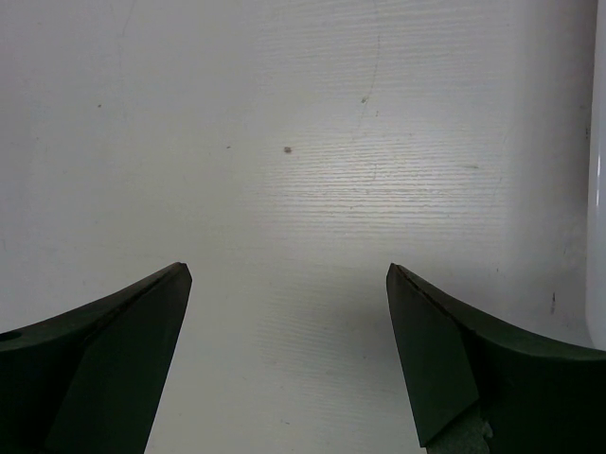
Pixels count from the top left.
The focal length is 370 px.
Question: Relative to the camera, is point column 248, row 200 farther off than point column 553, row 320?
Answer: Yes

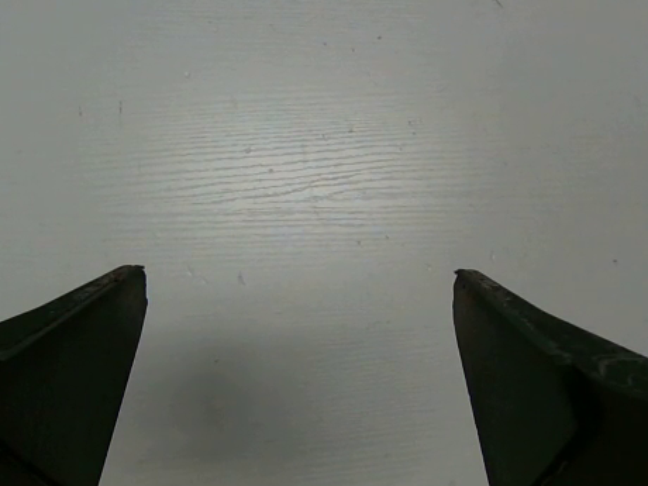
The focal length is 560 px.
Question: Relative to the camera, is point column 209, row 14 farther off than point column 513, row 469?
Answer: Yes

